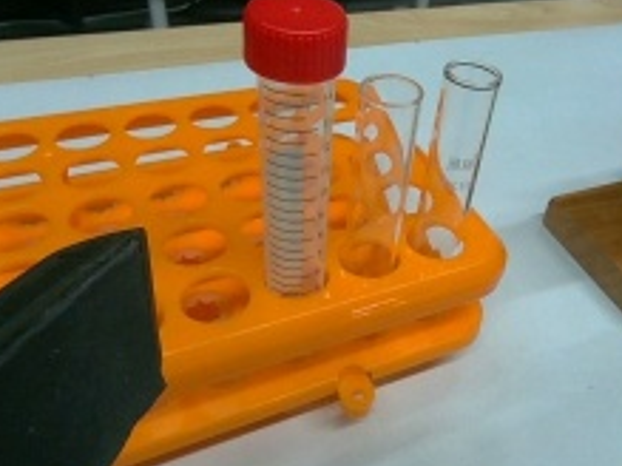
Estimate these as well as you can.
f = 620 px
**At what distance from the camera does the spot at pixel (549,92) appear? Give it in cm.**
Estimated at 36.2 cm.

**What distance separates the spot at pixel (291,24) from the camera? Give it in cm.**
Roughly 12.0 cm from the viewpoint.

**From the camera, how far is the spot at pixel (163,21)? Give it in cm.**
Estimated at 164.5 cm.

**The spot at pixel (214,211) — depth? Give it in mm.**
Estimated at 197 mm.

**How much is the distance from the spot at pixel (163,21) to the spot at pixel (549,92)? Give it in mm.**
It comes to 1457 mm.

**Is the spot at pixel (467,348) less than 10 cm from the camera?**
No

